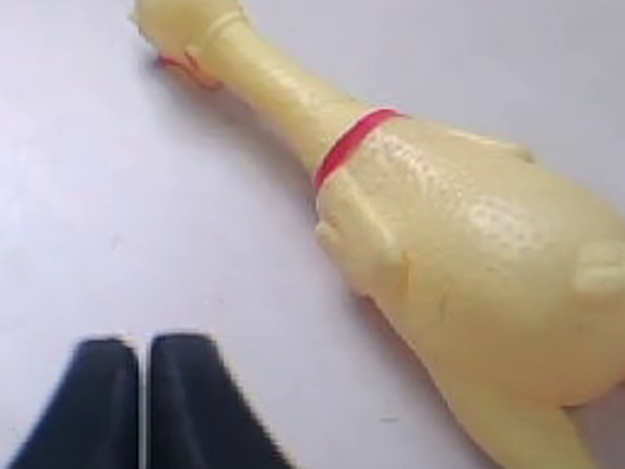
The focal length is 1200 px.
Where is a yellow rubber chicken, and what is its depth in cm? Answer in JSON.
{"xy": [516, 285], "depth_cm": 39.2}
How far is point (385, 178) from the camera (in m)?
0.443
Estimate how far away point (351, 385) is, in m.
0.447
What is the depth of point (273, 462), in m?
0.091
